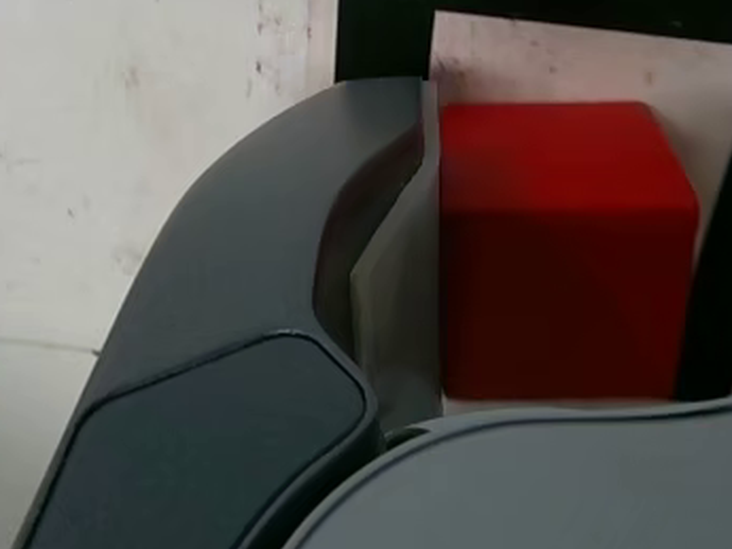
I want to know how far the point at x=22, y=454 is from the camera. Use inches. 8.9
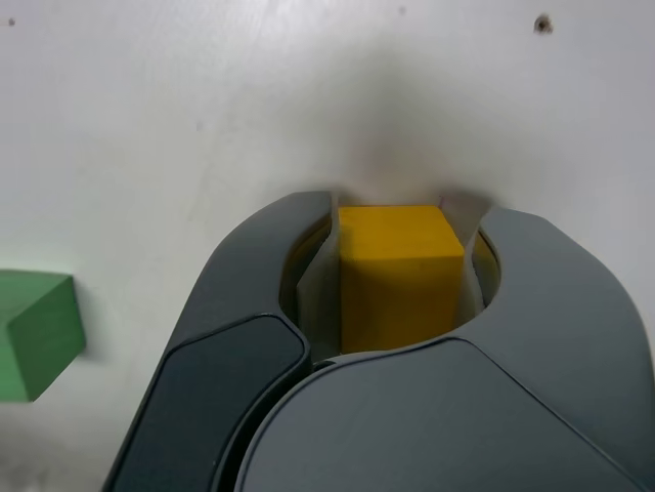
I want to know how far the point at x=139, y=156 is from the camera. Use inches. 6.0
